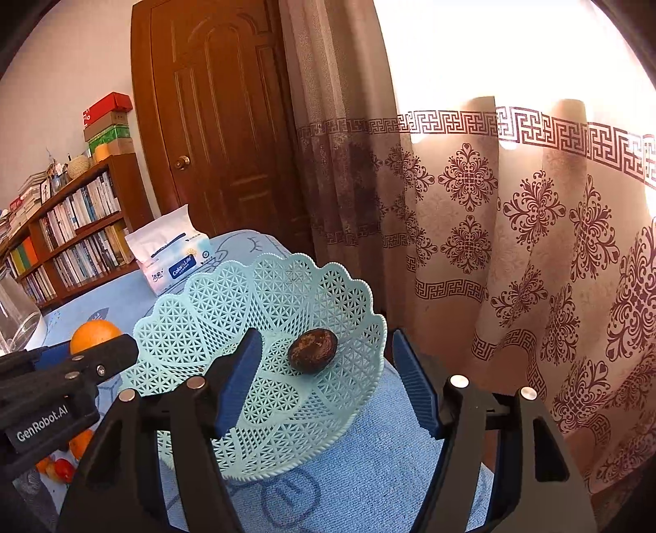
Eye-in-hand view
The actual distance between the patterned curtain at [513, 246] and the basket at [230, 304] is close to 15 inches.
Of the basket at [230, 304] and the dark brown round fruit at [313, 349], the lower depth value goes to the dark brown round fruit.
